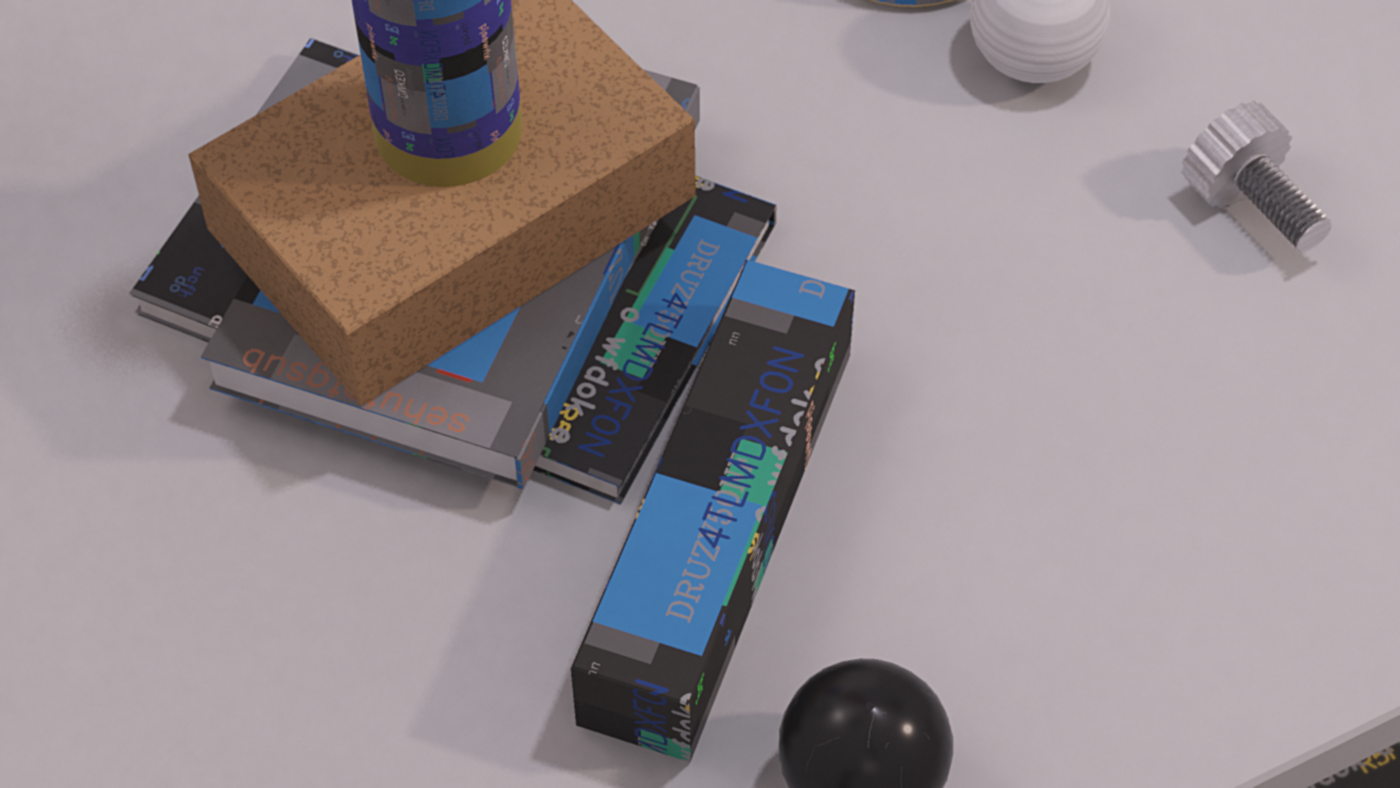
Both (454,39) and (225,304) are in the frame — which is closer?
(454,39)

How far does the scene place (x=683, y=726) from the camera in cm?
82.2

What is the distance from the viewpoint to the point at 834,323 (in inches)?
34.91

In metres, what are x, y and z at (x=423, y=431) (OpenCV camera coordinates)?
(-0.093, 0.013, 0.881)

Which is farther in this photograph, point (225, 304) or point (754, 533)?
point (225, 304)

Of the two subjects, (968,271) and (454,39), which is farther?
(968,271)

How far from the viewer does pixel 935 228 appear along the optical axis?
961 mm

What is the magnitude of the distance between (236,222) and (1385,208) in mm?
415

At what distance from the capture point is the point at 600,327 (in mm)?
921

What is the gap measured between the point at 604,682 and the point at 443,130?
7.33 inches

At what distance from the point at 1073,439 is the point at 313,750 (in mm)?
280

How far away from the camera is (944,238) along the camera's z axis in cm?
95.8

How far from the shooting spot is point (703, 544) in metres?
0.839

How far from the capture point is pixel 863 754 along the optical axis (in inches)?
31.04

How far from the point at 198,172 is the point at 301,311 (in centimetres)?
6.1

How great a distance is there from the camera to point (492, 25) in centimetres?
82.4

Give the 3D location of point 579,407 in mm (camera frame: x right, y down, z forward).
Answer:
(-41, 5, 903)

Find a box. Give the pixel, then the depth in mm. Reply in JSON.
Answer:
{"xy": [434, 248], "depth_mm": 862}
